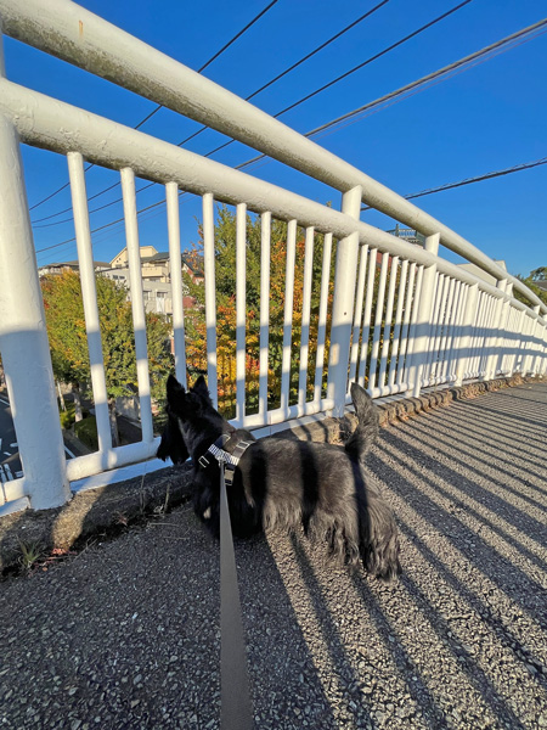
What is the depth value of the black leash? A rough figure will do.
21 inches.
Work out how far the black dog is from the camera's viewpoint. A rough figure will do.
34 inches.
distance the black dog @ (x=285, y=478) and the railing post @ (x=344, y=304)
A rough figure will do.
32 inches.
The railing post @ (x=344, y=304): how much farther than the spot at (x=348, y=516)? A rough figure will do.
25 inches.
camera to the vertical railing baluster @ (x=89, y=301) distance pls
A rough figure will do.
35 inches.
